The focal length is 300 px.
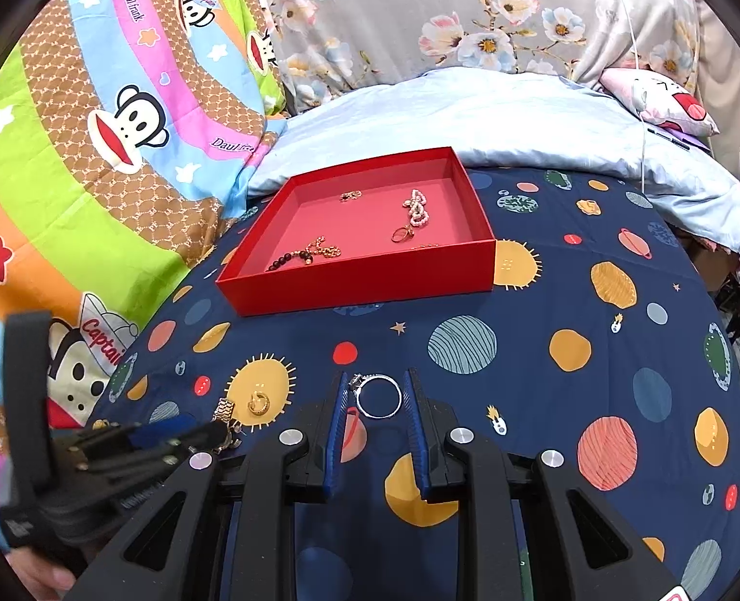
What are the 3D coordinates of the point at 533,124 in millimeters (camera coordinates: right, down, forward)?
(315, -346, 446)

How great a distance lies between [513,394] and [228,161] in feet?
2.07

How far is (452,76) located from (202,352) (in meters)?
1.14

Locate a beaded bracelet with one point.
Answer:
[302,256]

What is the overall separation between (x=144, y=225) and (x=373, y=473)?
481 mm

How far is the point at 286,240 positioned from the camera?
0.37 meters

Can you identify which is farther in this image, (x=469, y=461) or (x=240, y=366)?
(x=240, y=366)

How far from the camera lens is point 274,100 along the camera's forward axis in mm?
832

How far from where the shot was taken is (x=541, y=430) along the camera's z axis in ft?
0.48

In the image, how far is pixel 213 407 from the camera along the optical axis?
21.5cm

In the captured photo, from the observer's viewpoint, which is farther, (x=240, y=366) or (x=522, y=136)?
(x=522, y=136)

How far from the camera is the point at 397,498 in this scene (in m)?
0.14

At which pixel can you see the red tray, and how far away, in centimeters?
(365,286), 23.7 centimeters

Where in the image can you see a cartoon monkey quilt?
(109, 126)

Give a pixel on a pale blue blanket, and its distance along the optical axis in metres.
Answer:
[495, 112], 0.533 metres

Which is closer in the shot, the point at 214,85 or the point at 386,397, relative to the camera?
the point at 386,397

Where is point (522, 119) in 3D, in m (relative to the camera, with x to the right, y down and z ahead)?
(0.309, -0.374, 0.475)

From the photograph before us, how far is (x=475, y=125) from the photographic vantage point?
464mm

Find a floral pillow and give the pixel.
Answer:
(447, 30)

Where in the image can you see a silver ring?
(379, 396)

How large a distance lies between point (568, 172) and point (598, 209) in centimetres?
11.2

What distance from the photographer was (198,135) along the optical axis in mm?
531

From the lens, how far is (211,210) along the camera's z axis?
17.79 inches
